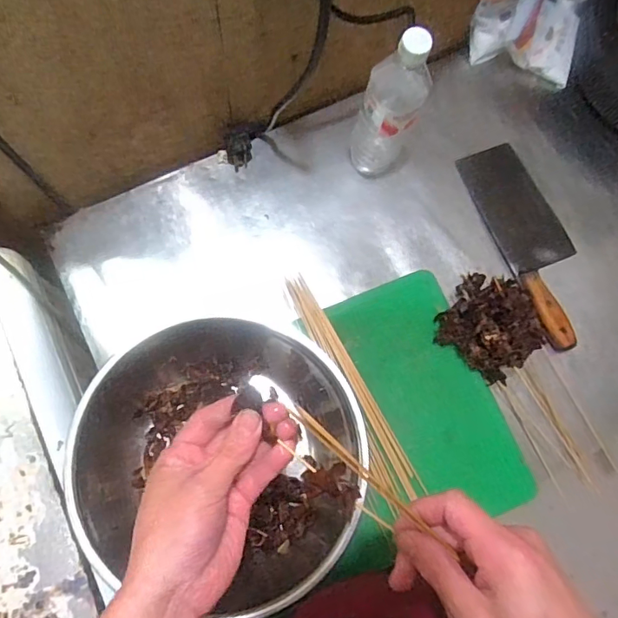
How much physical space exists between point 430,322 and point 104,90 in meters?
0.480

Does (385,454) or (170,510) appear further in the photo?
(385,454)

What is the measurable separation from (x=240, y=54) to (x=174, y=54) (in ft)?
0.275

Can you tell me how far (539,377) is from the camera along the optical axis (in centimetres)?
68.5

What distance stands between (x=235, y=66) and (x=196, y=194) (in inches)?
7.31

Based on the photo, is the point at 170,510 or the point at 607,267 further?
the point at 607,267

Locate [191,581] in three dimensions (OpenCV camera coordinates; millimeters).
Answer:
(-75, 175, 314)

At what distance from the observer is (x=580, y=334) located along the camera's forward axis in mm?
711

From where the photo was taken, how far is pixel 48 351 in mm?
592

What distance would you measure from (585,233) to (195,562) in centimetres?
69.1

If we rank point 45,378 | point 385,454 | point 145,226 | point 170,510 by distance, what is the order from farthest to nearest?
point 145,226 > point 385,454 > point 45,378 > point 170,510

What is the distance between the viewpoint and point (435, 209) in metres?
0.737

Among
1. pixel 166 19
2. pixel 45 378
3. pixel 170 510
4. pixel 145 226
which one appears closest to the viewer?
pixel 170 510

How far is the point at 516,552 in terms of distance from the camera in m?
0.298

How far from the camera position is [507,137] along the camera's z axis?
77.6 centimetres

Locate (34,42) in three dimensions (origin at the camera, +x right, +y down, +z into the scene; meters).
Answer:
(-0.247, -0.239, 0.440)

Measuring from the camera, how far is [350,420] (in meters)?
0.525

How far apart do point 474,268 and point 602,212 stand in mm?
220

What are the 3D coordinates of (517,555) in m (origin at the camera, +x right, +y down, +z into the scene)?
(0.123, 0.146, 0.297)

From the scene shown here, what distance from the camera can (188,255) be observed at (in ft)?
2.303

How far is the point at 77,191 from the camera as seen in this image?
670mm

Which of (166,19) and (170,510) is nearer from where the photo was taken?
(170,510)

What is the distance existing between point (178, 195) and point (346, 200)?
245 millimetres
